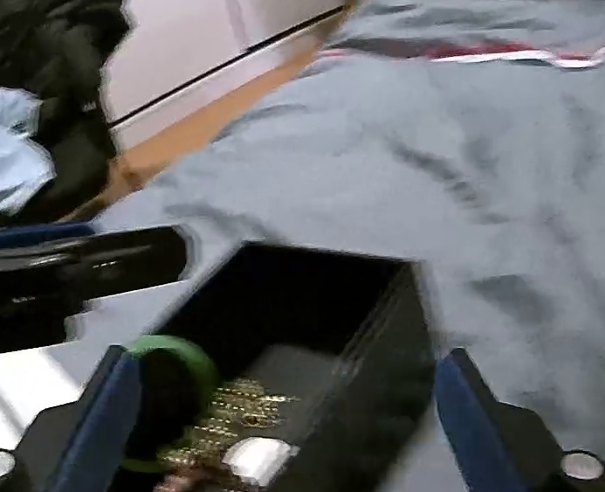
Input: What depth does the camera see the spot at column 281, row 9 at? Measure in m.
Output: ~2.393 m.
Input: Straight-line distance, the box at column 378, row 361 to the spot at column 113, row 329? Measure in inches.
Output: ~8.4 in.
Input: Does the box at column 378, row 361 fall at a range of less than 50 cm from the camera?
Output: Yes.
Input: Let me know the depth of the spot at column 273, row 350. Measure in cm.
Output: ~32.7 cm.
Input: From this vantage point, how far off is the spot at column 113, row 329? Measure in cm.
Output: ~35.9 cm.
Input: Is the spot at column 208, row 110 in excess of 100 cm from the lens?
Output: Yes.
